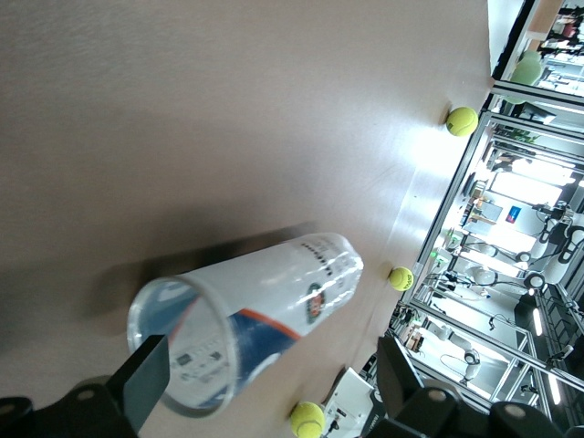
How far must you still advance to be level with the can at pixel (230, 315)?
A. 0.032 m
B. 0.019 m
B

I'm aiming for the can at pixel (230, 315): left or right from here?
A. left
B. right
A

